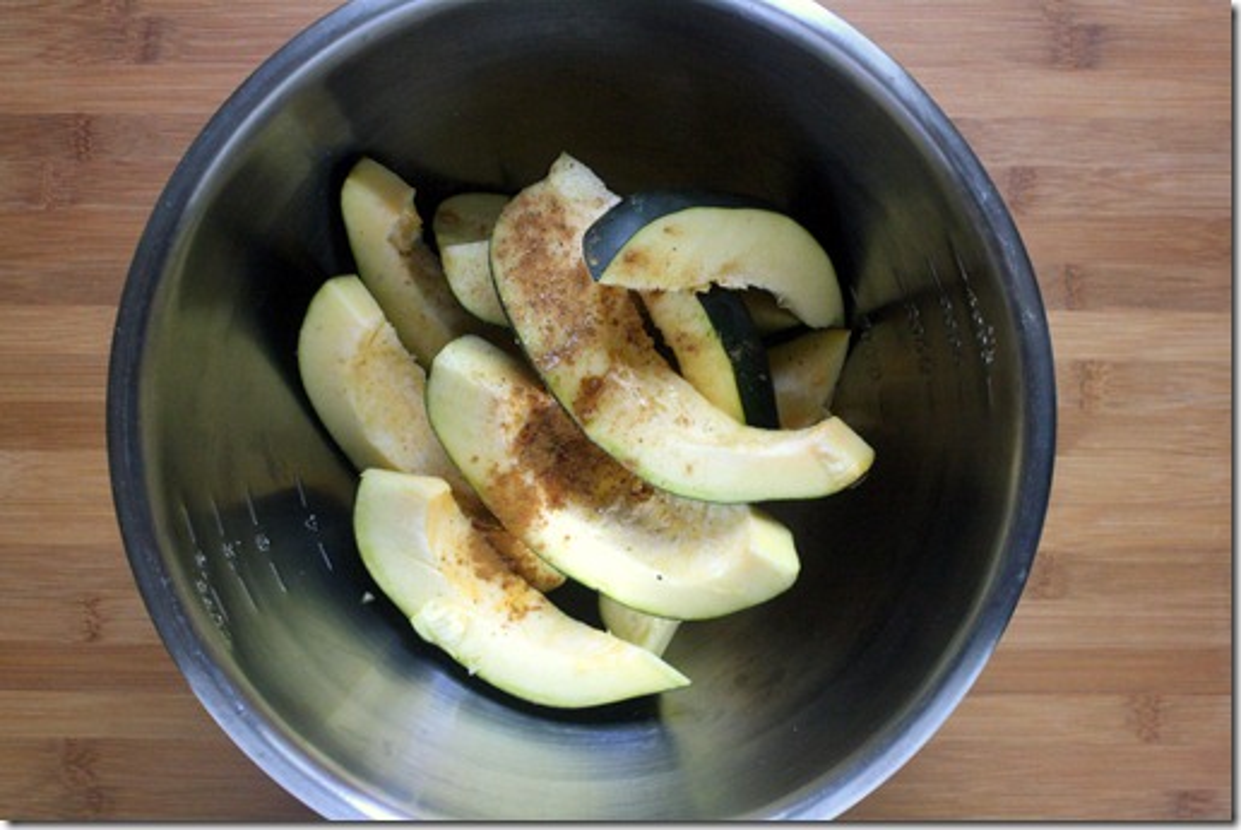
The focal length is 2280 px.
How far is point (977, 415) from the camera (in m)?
0.600
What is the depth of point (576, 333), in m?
0.616
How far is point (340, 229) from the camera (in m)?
0.642
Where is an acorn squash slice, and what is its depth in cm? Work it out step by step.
Pixel: (636, 371)
Endpoints: (496, 227), (814, 496)
Span in pixels = √((814 - 496)² + (496 - 227)²) = 417 px
Physical span ≈ 11.2 cm
Depth = focal length × physical span / span in pixels = 2280 × 11.2 / 417 = 61.2 cm
